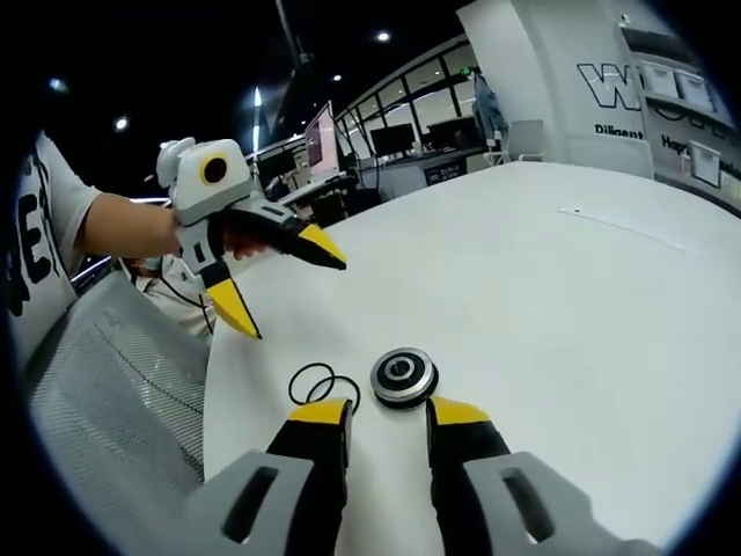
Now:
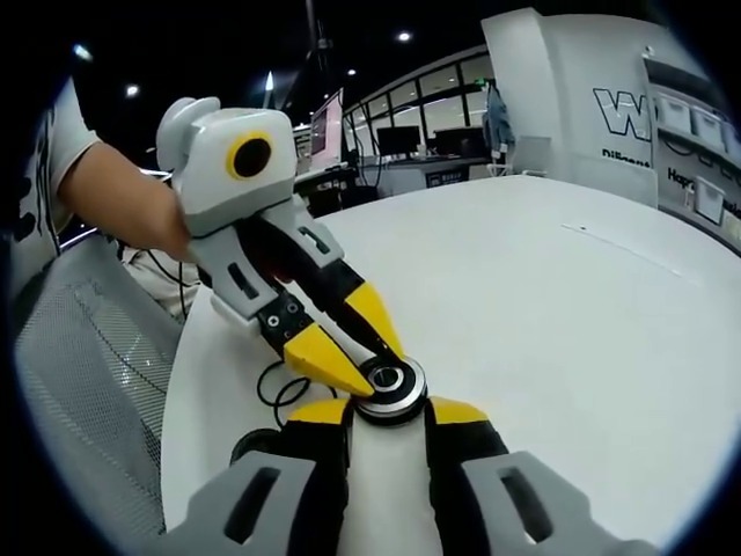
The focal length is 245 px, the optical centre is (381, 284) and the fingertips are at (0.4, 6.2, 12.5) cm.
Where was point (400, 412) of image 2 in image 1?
[413, 396]
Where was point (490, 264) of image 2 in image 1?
[488, 258]
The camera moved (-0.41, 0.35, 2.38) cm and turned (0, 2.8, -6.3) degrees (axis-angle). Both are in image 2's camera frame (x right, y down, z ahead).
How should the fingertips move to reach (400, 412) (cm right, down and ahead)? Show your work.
In image 1: (413, 396)
Lens distortion: too large to triangulate
Estimated depth ≈ 10.9 cm
Right of the camera ≈ 0.9 cm
Down from the camera ≈ 6.3 cm
From the fingertips = (right, down, depth) - fingertips = (0.9, 6.3, 10.9) - (0.4, 6.2, 12.5) = (0.5, 0.1, -1.6) cm
Between the fingers? yes
